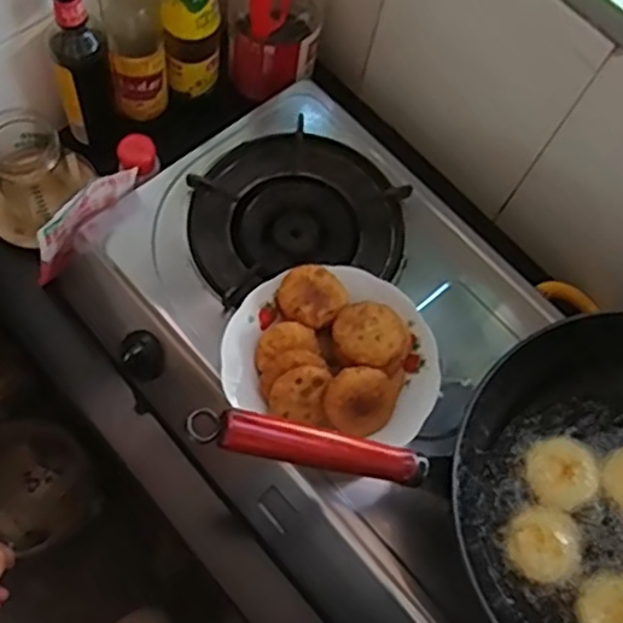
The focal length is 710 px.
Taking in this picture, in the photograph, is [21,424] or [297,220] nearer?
[297,220]

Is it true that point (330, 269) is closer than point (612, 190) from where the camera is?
Yes

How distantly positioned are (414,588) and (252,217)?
433 millimetres

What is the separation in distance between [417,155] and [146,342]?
445mm

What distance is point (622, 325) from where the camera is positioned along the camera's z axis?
2.021 ft

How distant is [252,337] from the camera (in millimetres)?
668

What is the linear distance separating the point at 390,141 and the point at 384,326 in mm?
381

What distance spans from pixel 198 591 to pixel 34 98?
874 mm

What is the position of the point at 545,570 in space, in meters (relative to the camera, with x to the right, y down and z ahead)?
(0.194, 0.219, 0.600)

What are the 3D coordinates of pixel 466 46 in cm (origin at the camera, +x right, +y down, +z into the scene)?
(16.9, -29.3, 84.1)

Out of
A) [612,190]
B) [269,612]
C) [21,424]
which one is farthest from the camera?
[21,424]

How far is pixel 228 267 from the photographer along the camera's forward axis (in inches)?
28.92

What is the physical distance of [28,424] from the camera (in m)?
1.22

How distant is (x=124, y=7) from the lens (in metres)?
0.76

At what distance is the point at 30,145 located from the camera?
80.3 centimetres

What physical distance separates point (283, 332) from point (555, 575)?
312mm

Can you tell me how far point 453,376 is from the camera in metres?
0.71

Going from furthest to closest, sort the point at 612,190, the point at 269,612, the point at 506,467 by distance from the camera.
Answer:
the point at 269,612 > the point at 612,190 > the point at 506,467

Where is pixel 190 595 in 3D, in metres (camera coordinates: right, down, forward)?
(-0.222, 0.518, 1.238)

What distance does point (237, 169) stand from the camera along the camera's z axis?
0.78 m

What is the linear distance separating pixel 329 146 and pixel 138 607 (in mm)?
914

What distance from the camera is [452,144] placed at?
90.9cm

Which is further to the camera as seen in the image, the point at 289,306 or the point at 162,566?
the point at 162,566
